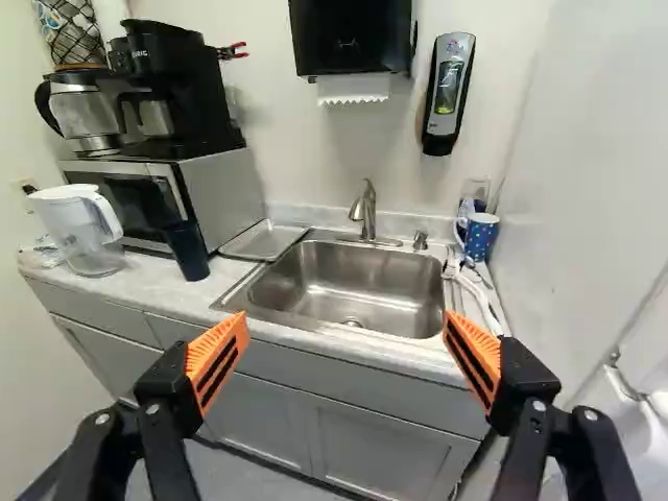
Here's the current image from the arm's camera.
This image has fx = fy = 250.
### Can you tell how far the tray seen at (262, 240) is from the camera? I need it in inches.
36.9 in

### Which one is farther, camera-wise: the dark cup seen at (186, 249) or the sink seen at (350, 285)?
The sink

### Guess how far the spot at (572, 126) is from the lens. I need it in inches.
16.4 in

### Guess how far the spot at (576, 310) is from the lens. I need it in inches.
13.6 in

